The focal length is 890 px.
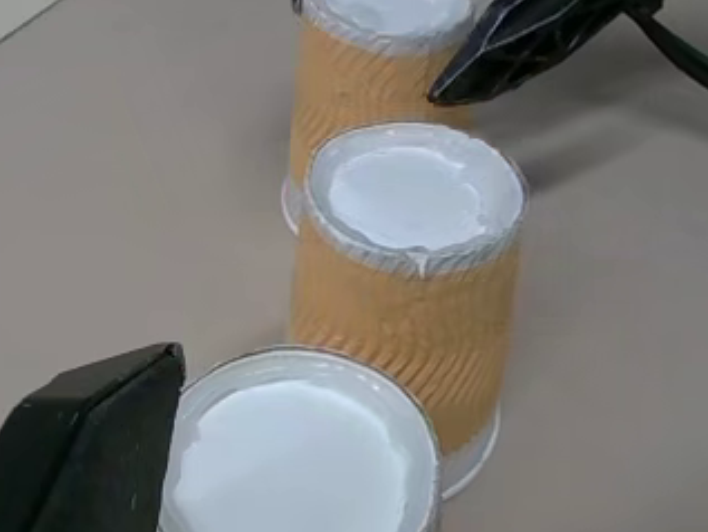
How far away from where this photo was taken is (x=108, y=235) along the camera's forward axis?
12.19 inches

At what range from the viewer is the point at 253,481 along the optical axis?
5.88 inches

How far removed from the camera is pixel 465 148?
0.215 meters

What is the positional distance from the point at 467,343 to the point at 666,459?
8.5cm

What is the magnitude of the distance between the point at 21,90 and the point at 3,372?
0.149m

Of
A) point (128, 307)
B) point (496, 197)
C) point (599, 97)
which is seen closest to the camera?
point (496, 197)

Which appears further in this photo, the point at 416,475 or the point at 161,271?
the point at 161,271

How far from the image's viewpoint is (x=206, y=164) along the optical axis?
338 mm

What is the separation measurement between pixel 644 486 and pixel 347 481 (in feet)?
0.415

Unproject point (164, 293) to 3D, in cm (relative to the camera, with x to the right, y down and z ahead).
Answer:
(-6.1, 0.9, 29.0)

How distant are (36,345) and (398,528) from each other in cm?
16.7

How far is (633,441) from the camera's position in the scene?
254mm

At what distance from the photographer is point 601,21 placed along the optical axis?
0.879 ft

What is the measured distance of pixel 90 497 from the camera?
74 mm

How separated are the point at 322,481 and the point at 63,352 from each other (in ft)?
0.483

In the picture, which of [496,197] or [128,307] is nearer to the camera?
[496,197]

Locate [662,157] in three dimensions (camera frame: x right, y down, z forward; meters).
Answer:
(0.124, -0.044, 0.352)

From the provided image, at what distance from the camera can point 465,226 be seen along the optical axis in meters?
0.198

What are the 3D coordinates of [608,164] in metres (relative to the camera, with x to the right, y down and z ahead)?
(0.101, -0.040, 0.347)

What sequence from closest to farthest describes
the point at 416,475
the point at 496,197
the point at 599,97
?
the point at 416,475 → the point at 496,197 → the point at 599,97

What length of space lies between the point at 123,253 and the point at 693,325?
19.2cm

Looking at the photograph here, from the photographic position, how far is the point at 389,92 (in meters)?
0.263
